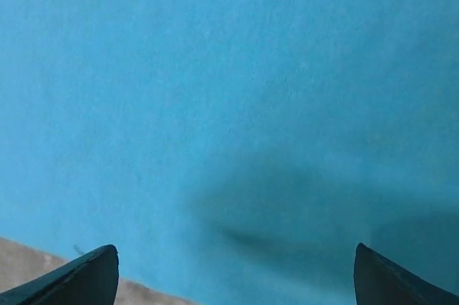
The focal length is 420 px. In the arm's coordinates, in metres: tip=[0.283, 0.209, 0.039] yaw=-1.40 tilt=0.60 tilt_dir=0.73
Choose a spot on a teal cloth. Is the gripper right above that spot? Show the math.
Teal cloth: pixel (234, 116)
Where the gripper would land: (255, 230)
Error right in the picture ≈ -0.008 m
Error up in the picture ≈ 0.045 m
Picture right, in the arm's axes = (cos(yaw), sin(yaw)) = (cos(-1.40), sin(-1.40)) = (0.170, -0.985)
Picture up, in the arm's axes = (-sin(yaw), cos(yaw)) = (0.985, 0.170)
Move = error right × picture right + error up × picture up = -0.008 × (0.170, -0.985) + 0.045 × (0.985, 0.170) = (0.043, 0.016) m
Target = tip + move = (0.283, 0.209) + (0.043, 0.016) = (0.326, 0.225) m
Length of the move = √(0.043² + 0.016²) = 0.046 m
Lined up (within 0.02 m)? 0.046 ≥ 0.02, so no
